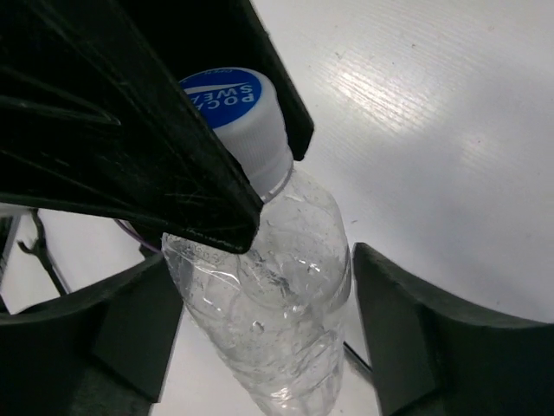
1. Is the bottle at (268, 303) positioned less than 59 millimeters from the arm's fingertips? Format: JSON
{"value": true}
